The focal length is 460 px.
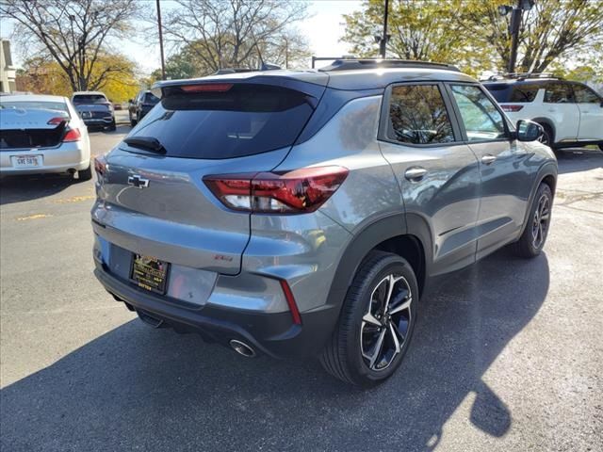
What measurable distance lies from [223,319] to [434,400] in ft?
4.09

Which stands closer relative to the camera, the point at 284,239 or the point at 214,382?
the point at 284,239

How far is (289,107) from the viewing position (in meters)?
2.20

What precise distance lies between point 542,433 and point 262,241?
164 centimetres

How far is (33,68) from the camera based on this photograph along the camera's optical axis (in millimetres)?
37875

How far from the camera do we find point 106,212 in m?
2.63

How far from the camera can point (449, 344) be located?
300cm

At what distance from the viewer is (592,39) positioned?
58.9 feet

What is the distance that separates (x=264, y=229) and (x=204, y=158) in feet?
1.60

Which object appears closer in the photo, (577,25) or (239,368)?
(239,368)

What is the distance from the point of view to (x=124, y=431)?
7.54 ft

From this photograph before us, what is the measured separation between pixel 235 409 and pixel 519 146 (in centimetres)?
296

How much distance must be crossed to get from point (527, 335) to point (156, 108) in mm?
2838

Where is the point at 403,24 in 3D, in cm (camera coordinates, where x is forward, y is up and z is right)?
(2358, 1034, 523)

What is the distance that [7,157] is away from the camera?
280 inches

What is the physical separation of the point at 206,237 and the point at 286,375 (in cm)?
111

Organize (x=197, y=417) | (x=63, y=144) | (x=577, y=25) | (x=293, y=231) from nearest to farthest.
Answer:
(x=293, y=231) → (x=197, y=417) → (x=63, y=144) → (x=577, y=25)

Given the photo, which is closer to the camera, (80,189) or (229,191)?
(229,191)

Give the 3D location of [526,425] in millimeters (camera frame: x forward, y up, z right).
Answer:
(2273, -983, 1109)

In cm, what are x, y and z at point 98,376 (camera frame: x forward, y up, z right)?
(275, -90, -121)

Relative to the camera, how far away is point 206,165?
2.11 meters

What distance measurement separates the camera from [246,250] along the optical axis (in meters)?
1.98

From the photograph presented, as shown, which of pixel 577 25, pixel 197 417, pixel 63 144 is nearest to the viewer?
pixel 197 417
